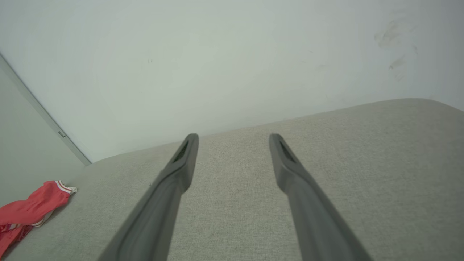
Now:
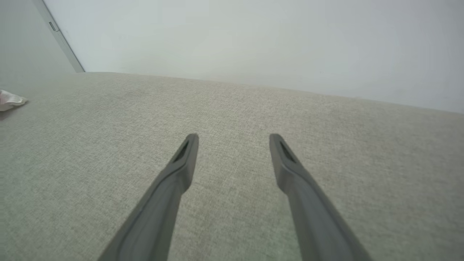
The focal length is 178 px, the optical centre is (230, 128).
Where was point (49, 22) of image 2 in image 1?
[58, 131]
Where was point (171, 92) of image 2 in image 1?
[172, 152]
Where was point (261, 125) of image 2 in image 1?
[223, 152]
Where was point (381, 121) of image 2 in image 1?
[277, 131]
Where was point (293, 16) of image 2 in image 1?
[229, 87]
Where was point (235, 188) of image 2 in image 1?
[216, 178]
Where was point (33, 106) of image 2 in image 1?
[86, 188]
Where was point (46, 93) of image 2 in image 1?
[87, 179]
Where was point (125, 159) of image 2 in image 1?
hidden
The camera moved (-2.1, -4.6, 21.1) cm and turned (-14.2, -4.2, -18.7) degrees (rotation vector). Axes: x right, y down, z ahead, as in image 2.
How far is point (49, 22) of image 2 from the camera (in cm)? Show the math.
Match in image 1: (58, 131)
Lens distortion: too large to triangulate
Depth ≈ 64.5 cm
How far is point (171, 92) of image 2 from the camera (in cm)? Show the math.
Match in image 1: (172, 152)
Lens distortion: small
Without the rotation = (172, 152) rotated by (14.2, 4.2, 18.7) degrees = (188, 91)
Disparity in x = 188 - 171 = 17 px
Pixels from centre = 188 - 230 = -42 px
Depth = (focal length * move right - pixels from centre * move ahead) / disparity = (178 * (-2.1) - (-42) * 21.1) / 17 = (-373.8 - (-886.2)) / 17 = 512.4 / 17 = 30.1 cm
